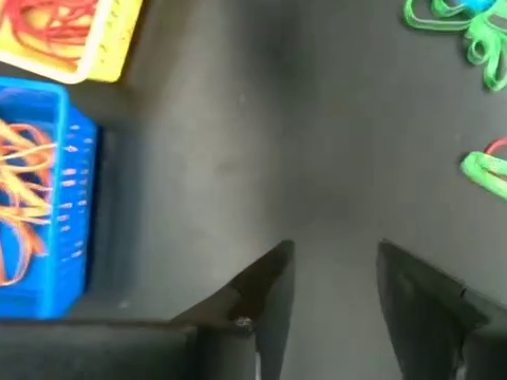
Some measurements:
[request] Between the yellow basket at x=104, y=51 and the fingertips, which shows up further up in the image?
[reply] In the image, the yellow basket at x=104, y=51 appears further up.
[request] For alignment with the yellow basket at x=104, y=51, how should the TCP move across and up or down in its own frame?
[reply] Shift 128 mm to the left and 66 mm up.
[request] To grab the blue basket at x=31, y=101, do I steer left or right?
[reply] The answer is left.
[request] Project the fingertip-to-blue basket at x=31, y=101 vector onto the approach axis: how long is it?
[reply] 121 mm.
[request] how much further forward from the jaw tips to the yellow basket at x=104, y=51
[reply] 121 mm or so.
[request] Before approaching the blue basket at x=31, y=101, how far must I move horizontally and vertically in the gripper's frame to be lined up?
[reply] In the tool frame, pointing the fingers straight at the blue basket at x=31, y=101 calls for a shift of 179 mm to the left and 37 mm up.
